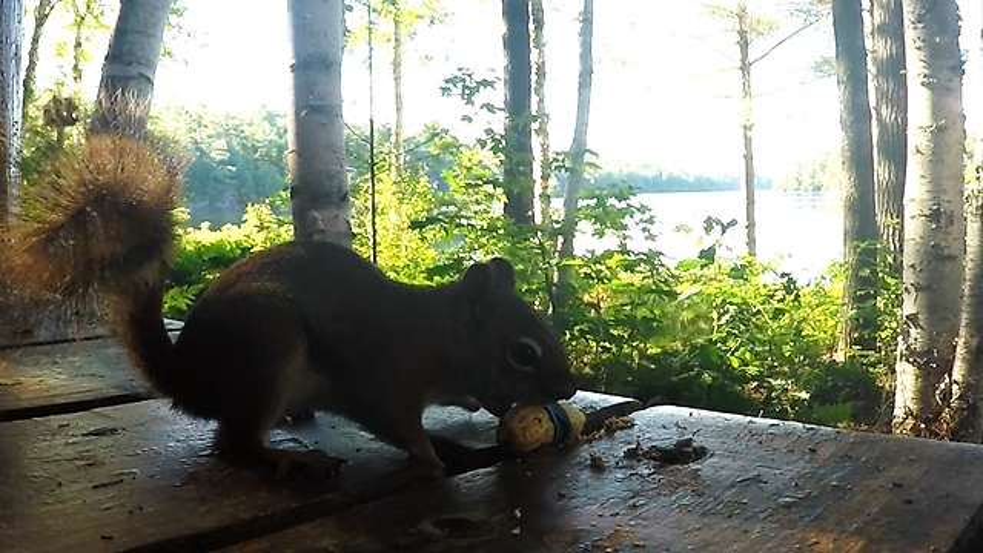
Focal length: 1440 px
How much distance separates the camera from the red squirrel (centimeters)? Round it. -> 57 cm.
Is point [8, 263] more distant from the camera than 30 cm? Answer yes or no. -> Yes.
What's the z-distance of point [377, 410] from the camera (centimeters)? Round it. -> 57 cm.
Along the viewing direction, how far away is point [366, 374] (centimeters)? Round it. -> 58 cm.
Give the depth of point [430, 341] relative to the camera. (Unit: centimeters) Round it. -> 60 cm.
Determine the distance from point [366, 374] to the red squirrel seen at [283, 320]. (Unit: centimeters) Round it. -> 4 cm.
